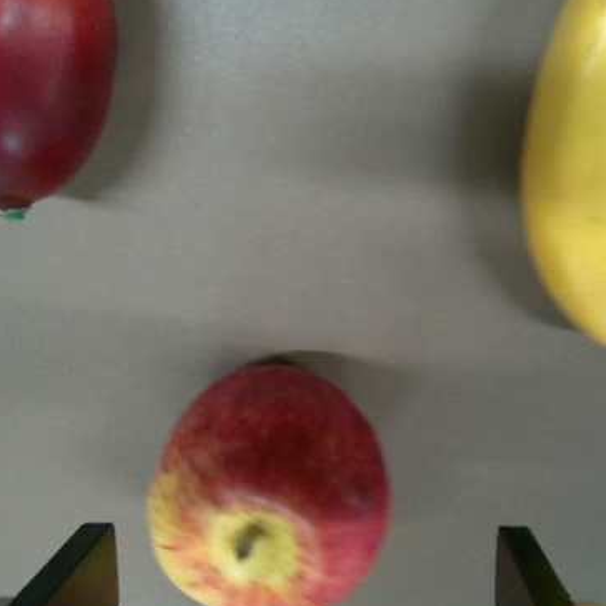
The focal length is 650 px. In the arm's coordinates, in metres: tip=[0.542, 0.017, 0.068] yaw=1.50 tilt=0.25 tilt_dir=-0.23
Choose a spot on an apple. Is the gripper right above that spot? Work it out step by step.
Apple: pixel (270, 493)
Going straight down, the gripper lands at: (308, 541)
Gap right in the image ≈ -0.009 m
Gap up in the image ≈ 0.014 m
Image right, in the arm's axes = (cos(yaw), sin(yaw)) = (cos(1.50), sin(1.50)) = (0.071, 0.997)
Image up, in the arm's axes = (-sin(yaw), cos(yaw)) = (-0.997, 0.071)
Move = gap right · image right + gap up · image up = -0.009 · (0.071, 0.997) + 0.014 · (-0.997, 0.071) = (-0.015, -0.008) m
New position = tip + move = (0.542, 0.017) + (-0.015, -0.008) = (0.527, 0.009) m
Length of the move = √((-0.015)² + (-0.008)²) = 0.017 m
Lined up (within 0.02 m)? 0.017 < 0.02, so yes
